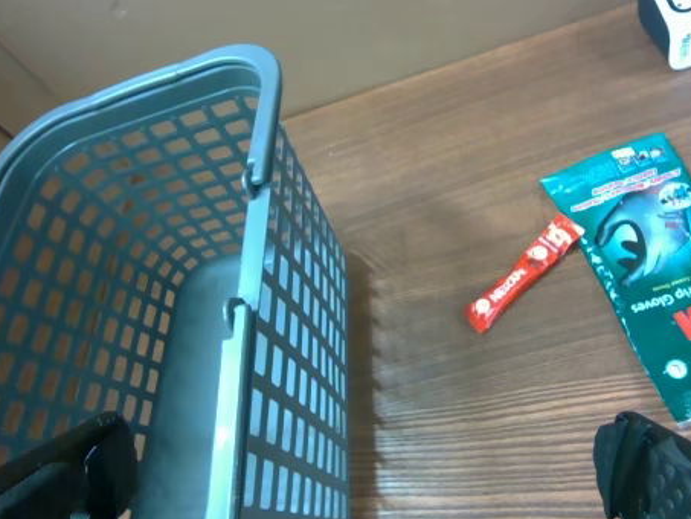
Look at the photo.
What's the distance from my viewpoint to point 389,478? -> ~46.8 cm.
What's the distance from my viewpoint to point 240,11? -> ~67.1 cm.
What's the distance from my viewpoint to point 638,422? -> ~8.3 cm.
